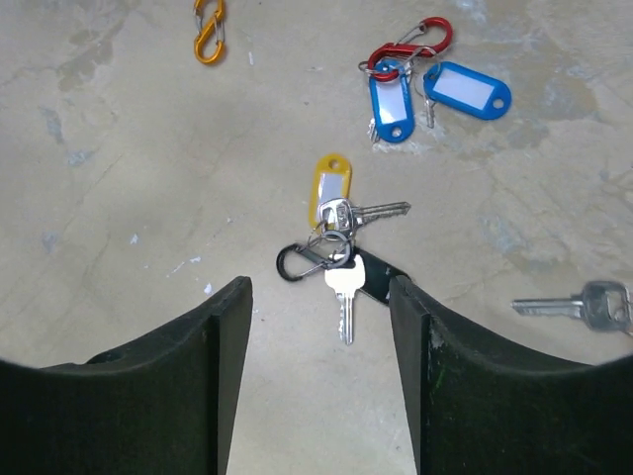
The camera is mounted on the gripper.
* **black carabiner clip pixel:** <297, 263>
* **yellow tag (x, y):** <333, 183>
